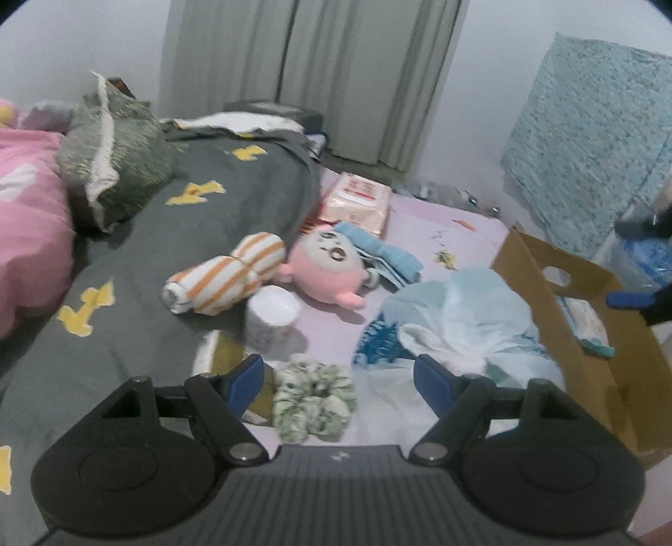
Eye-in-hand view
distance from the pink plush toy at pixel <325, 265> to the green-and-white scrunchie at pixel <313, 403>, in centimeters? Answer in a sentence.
The pink plush toy at pixel <325, 265> and the green-and-white scrunchie at pixel <313, 403> are 15.5 centimeters apart.
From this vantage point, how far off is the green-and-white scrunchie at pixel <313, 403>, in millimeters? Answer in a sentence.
The green-and-white scrunchie at pixel <313, 403> appears at a camera distance of 255 millimeters.
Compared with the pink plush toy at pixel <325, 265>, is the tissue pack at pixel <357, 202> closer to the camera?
no
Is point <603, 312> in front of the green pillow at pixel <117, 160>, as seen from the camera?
no
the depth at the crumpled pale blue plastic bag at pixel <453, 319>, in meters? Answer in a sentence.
The crumpled pale blue plastic bag at pixel <453, 319> is at a depth of 0.277 meters.
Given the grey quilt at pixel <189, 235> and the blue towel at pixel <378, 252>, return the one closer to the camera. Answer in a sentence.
Comparing the grey quilt at pixel <189, 235> and the blue towel at pixel <378, 252>, the smaller distance from the camera belongs to the grey quilt.
